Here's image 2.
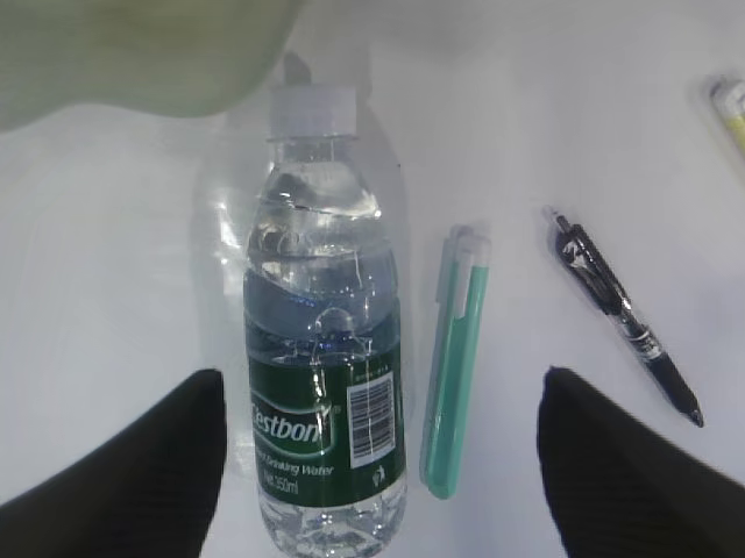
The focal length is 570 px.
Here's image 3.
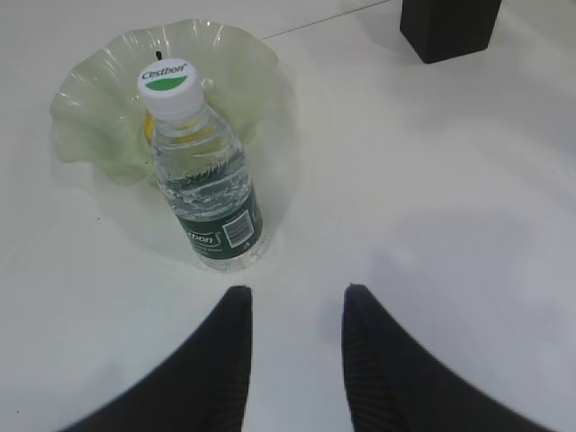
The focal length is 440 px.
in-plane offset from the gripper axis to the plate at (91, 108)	left 19.9 centimetres / up 0.0 centimetres
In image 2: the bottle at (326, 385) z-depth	19.9 centimetres
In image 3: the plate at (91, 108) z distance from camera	44.0 centimetres
